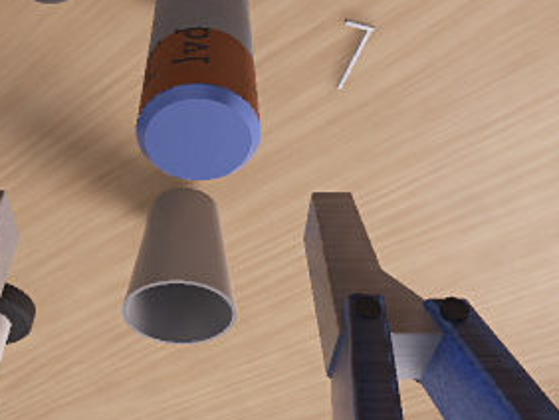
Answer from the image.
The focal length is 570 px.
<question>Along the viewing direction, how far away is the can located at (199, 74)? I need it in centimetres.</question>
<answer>22.4 centimetres.</answer>
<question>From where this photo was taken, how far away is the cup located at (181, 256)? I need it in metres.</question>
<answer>0.385 metres.</answer>
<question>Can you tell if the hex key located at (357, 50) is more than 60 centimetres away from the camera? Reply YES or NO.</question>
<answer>NO.</answer>
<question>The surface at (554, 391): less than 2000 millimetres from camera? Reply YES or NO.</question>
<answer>YES.</answer>
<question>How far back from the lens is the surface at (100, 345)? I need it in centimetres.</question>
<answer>60.5 centimetres.</answer>
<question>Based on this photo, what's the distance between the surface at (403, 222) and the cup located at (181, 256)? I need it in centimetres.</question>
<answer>19.9 centimetres.</answer>
